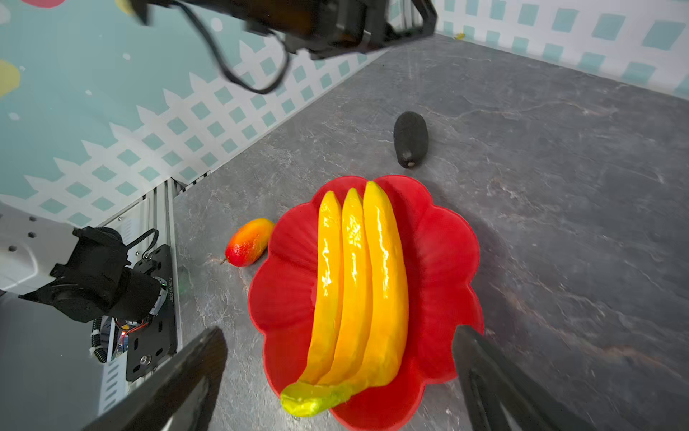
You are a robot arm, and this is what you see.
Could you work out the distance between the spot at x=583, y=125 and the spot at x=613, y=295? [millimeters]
Approx. 220 mm
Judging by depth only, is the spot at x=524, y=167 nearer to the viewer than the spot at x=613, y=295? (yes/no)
No
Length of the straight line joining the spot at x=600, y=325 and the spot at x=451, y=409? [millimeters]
Approx. 151 mm
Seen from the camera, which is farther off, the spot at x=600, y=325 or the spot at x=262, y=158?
The spot at x=262, y=158
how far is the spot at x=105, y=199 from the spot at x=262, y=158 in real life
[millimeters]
Approx. 388 mm
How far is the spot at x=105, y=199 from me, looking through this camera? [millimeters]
Approx. 558 mm
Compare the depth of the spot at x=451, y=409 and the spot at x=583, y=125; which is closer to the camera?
The spot at x=451, y=409
